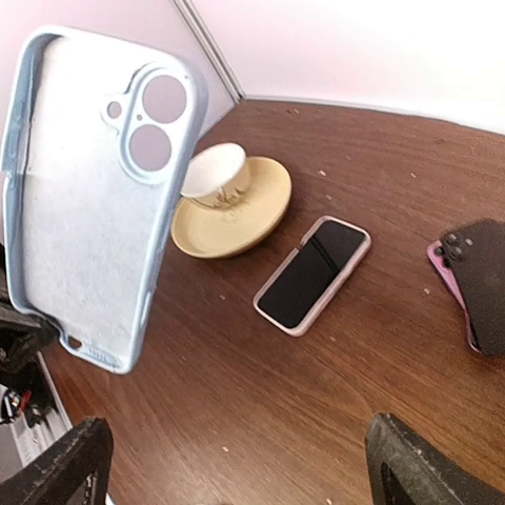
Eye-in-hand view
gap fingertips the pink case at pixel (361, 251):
338 mm
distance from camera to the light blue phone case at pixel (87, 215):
128 mm
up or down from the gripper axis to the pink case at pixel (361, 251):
down
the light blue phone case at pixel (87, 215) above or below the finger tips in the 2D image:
above
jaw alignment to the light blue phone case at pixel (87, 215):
57 mm to the left; 48 mm up
